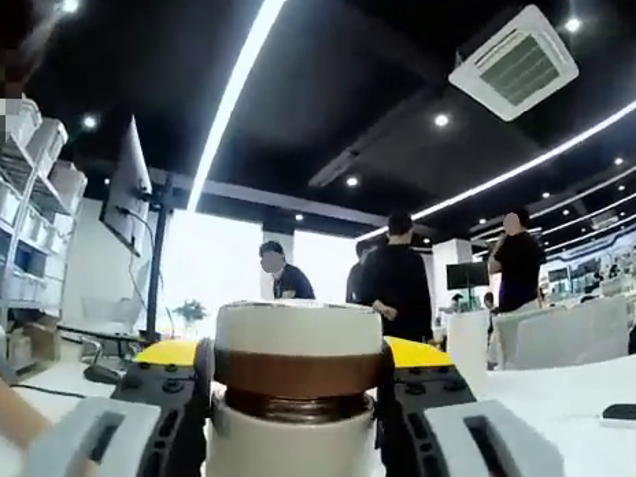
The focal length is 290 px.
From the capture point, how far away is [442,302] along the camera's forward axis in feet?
17.21

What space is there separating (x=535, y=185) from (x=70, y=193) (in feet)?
21.55

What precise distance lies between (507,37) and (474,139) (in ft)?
5.56

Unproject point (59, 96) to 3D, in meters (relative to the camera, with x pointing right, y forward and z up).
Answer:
(-2.856, 1.942, 1.513)

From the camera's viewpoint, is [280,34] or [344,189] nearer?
[280,34]

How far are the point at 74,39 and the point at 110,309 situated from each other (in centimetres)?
245.2

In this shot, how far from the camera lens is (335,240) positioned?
18.107ft

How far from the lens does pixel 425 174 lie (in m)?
3.73

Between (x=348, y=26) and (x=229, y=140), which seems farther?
(x=229, y=140)

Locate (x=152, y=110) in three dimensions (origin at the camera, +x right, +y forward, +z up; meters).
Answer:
(-1.720, 2.456, 1.323)

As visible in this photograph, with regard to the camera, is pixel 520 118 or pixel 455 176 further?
pixel 455 176

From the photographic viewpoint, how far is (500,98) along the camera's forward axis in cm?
186.9

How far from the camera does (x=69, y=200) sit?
2364 mm

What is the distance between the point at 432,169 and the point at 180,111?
3.17 metres

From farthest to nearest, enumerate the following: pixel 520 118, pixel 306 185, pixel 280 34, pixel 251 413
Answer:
1. pixel 306 185
2. pixel 520 118
3. pixel 280 34
4. pixel 251 413

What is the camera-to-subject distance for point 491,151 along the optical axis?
309.6 centimetres

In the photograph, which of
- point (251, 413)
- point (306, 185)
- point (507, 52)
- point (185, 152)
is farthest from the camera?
point (306, 185)

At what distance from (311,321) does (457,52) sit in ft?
8.25

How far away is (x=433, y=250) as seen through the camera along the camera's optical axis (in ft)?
18.62

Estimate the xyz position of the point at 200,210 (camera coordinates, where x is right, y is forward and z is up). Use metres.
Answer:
(-1.928, 4.491, 0.445)

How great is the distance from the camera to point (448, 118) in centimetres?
263.1

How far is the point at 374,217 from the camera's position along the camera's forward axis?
493.8 cm

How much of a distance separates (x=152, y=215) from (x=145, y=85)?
95.98 inches
